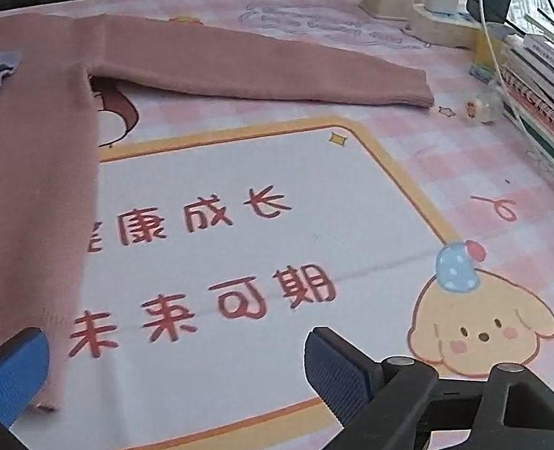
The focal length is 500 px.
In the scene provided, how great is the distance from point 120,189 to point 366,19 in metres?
0.399

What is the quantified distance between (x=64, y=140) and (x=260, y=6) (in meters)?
0.333

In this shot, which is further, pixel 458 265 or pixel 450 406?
pixel 458 265

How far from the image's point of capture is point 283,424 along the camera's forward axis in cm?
20.2

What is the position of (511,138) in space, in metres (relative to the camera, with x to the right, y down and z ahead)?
(0.208, -0.072, 0.402)

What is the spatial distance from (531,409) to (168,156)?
277mm

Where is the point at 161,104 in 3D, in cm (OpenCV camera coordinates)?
(-8.5, -9.1, 36.3)

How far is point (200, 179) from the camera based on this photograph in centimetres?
30.6

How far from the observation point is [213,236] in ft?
0.896

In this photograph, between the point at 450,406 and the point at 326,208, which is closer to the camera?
the point at 450,406

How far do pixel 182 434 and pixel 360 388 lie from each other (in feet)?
0.384

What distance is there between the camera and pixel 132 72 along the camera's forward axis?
14.27 inches

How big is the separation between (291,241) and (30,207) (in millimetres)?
148

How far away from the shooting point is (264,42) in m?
0.447

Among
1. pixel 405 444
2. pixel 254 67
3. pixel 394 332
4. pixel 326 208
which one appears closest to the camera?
pixel 405 444

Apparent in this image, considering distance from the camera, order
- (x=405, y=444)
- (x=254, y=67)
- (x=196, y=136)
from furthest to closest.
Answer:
(x=254, y=67)
(x=196, y=136)
(x=405, y=444)

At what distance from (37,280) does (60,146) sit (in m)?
0.112

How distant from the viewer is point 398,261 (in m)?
0.280

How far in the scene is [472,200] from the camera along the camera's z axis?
331 mm

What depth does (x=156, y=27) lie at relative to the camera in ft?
1.451

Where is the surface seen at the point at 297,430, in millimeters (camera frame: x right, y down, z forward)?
(12, 86, 201)

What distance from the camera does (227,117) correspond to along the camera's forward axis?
0.361m

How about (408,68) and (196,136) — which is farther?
(408,68)
